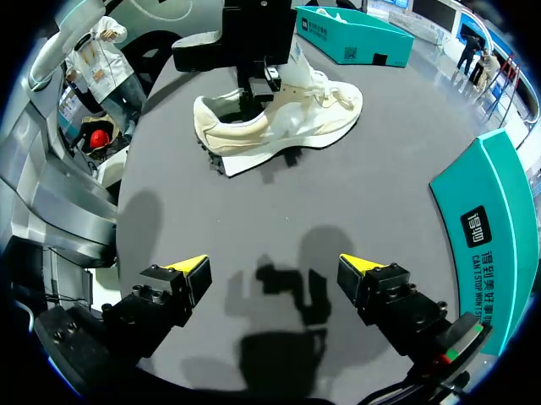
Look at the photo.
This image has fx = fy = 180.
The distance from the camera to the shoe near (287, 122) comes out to 0.225 meters.
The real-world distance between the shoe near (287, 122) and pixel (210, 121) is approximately 0.100 meters.
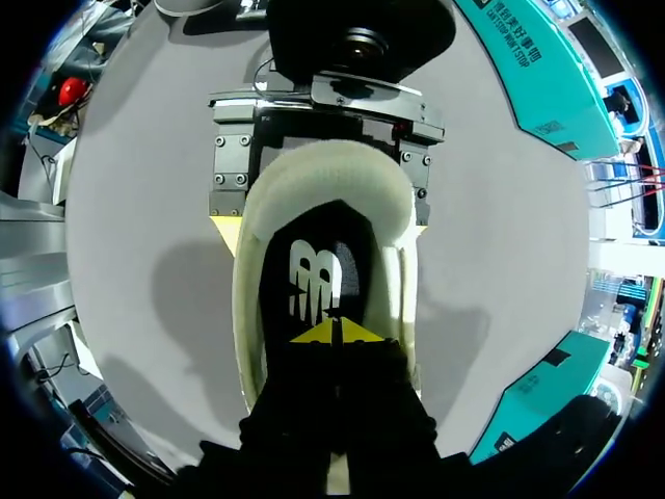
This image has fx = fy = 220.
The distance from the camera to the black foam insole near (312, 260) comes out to 0.119 meters.
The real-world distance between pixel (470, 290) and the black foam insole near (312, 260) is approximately 0.166 meters.
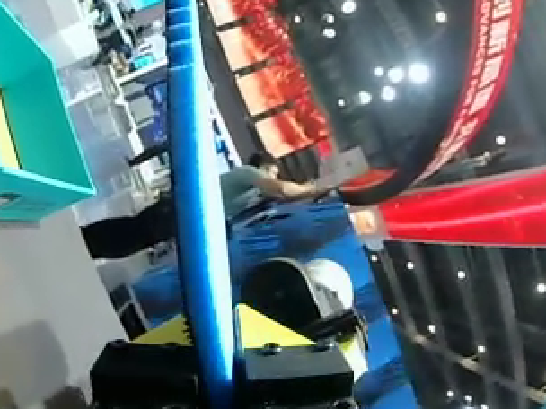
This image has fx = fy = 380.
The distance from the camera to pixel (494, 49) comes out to 3.755 meters.
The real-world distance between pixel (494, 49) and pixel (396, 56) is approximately 1.968 meters.
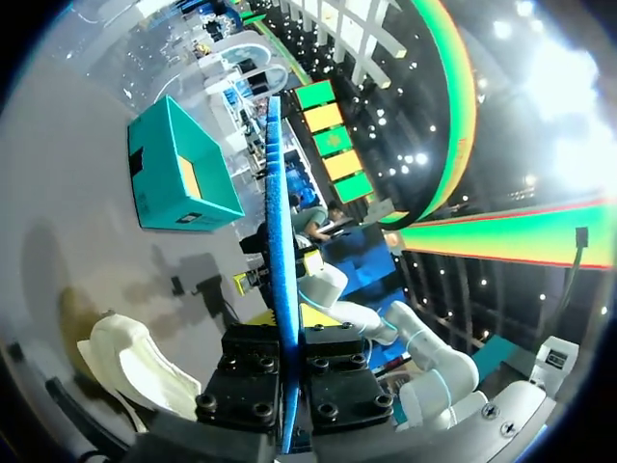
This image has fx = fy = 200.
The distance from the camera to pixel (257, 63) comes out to 4.660 meters.
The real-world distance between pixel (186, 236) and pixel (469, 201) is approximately 5.710 meters.
